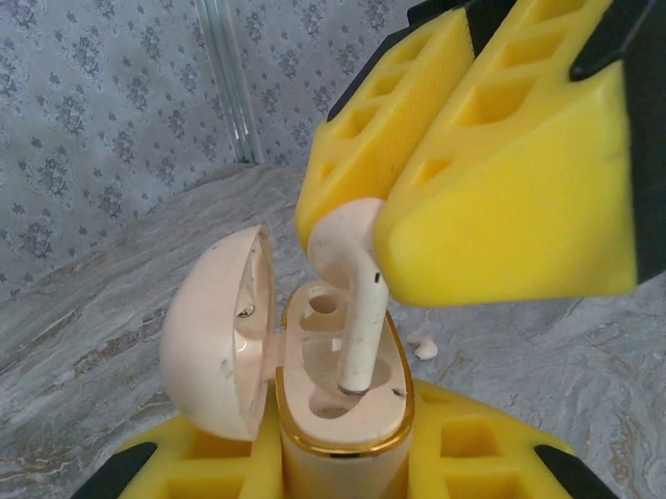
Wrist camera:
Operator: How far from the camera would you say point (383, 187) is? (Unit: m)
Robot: 0.080 m.
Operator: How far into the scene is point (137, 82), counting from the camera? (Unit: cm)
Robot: 63.2 cm.
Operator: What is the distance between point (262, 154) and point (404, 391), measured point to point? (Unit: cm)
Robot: 85.2 cm.
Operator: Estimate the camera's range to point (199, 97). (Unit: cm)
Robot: 74.6 cm.
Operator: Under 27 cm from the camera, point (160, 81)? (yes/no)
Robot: No.
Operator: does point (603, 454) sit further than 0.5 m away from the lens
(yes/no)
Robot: No.
